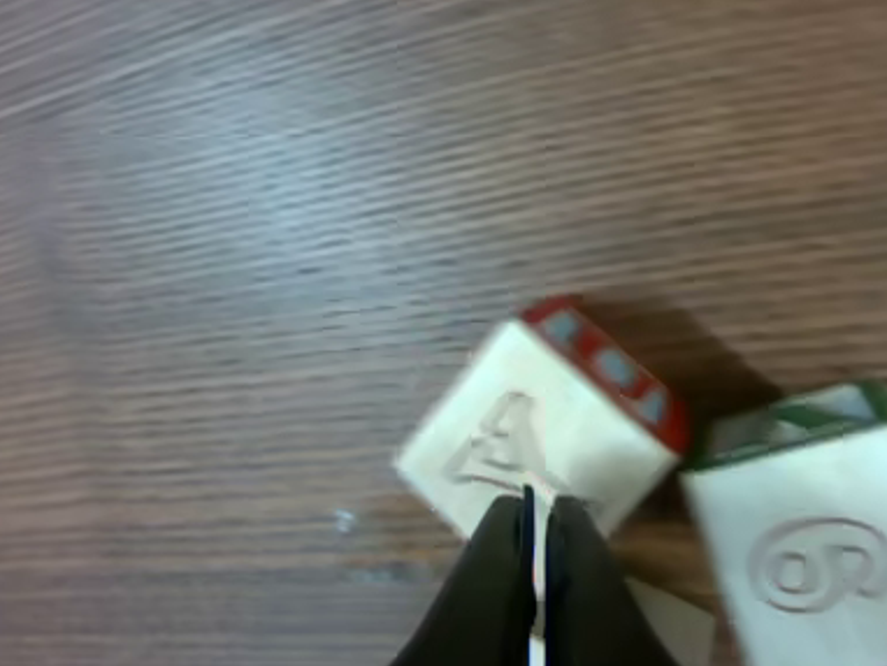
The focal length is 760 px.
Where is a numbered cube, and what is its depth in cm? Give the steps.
Location: (553, 418)
Endpoints: (465, 370), (624, 517)
Size in pixels = √((624 - 465)² + (517 - 370)²) = 217 px
Physical size ≈ 3.0 cm
Depth = focal length × physical size / size in pixels = 760 × 3.0 / 217 = 10.5 cm
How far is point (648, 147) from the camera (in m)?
0.129
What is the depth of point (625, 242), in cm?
13.1
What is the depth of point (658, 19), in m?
0.128
